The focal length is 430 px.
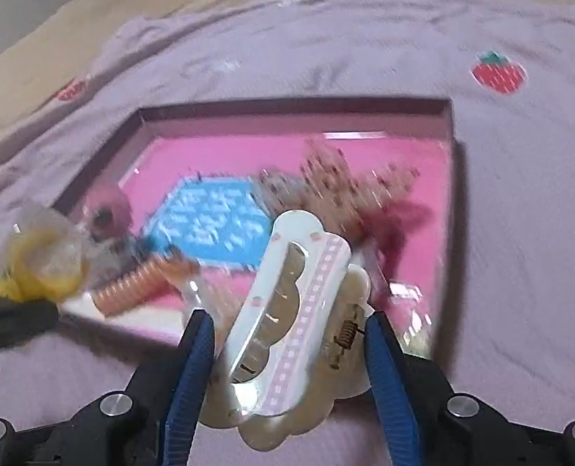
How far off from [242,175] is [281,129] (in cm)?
5.8

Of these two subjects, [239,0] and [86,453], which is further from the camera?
[239,0]

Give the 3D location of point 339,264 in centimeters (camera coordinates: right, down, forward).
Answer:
(1.5, 0.9, 12.2)

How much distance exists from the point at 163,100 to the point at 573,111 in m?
0.43

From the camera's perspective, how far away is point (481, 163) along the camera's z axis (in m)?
0.30

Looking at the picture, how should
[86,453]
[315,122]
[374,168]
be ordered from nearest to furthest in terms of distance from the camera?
1. [86,453]
2. [374,168]
3. [315,122]

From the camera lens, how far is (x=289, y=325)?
11.9 cm

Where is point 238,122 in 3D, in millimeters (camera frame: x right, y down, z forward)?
(-45, -101, 384)

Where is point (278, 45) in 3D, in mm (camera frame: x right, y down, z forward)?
(-12, -234, 506)

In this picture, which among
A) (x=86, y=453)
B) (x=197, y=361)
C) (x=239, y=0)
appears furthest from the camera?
(x=239, y=0)

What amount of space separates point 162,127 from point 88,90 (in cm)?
23.2

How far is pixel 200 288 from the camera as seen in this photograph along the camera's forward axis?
9.38 inches

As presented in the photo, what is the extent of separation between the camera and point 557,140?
0.954ft

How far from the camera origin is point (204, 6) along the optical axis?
0.77 m

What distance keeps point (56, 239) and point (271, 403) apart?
13.2 centimetres

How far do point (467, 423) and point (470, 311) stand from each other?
167 mm

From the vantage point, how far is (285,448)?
19.8cm

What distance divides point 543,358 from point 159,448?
200mm

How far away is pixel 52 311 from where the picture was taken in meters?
0.17

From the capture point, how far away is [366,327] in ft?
0.39

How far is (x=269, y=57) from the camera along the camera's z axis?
0.48 m

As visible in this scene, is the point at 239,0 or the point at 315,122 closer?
the point at 315,122
